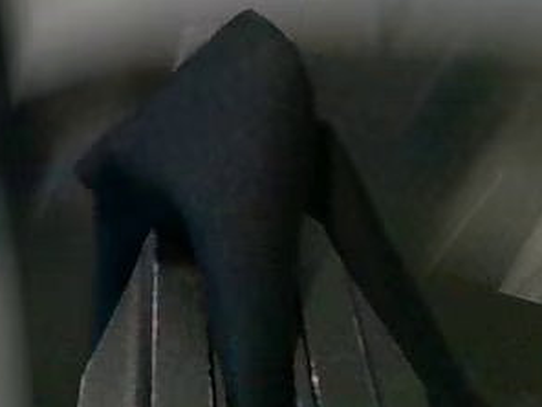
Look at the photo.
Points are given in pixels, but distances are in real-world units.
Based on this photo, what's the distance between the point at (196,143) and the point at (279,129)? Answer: About 1.1 cm.
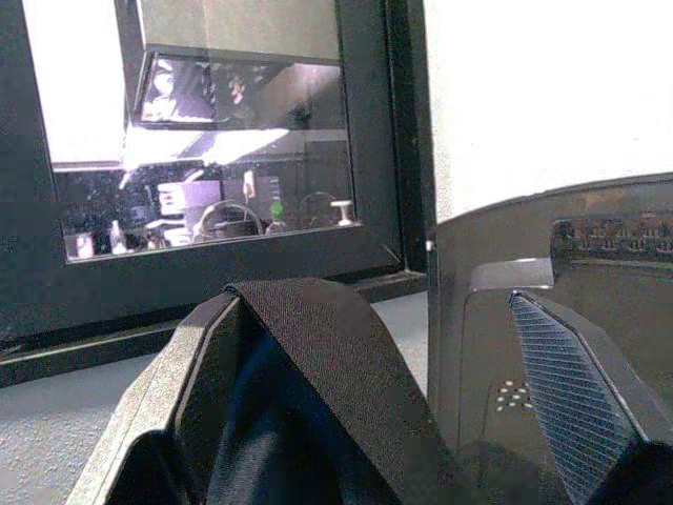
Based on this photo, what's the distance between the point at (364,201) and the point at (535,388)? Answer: About 50.2 cm.
